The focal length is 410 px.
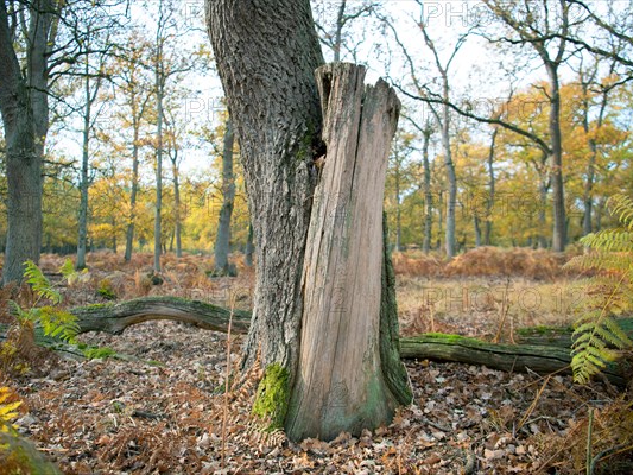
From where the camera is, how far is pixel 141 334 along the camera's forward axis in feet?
18.3

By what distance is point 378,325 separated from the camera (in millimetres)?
2983

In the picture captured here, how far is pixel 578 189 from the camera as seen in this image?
26.0 metres

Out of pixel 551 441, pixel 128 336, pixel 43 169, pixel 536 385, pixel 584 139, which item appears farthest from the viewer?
pixel 584 139

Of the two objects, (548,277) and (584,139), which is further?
(584,139)

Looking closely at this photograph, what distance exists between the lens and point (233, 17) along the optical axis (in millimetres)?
3016

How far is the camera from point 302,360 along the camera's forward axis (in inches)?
112

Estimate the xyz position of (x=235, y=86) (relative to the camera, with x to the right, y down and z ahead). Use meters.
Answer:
(-0.62, -1.16, 3.12)

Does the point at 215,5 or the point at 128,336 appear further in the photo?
the point at 128,336

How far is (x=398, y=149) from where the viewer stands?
2373 centimetres

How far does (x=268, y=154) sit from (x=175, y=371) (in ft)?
7.67

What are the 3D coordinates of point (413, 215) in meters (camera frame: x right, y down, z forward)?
(7.79, -1.77, 33.37)

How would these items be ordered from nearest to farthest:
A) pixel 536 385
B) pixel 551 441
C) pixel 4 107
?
1. pixel 551 441
2. pixel 536 385
3. pixel 4 107

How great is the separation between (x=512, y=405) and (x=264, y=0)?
140 inches

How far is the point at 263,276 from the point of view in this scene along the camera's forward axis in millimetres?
3124

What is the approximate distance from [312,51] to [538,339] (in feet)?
11.3

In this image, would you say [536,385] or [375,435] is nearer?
[375,435]

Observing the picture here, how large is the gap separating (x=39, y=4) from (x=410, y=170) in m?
20.4

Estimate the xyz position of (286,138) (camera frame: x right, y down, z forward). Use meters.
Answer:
(-0.22, -0.74, 3.05)

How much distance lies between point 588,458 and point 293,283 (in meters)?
1.89

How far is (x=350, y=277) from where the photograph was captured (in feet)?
9.15

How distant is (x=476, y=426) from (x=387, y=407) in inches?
24.0

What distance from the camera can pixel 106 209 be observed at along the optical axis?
20803mm
